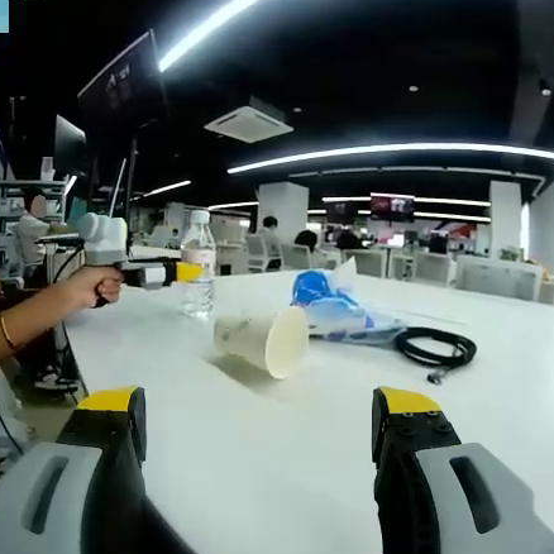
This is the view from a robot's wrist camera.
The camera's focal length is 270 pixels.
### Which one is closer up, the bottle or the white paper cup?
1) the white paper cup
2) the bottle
1)

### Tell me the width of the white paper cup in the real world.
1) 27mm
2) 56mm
2)

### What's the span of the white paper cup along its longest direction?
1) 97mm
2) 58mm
1)

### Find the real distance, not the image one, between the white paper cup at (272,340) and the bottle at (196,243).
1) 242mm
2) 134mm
1)

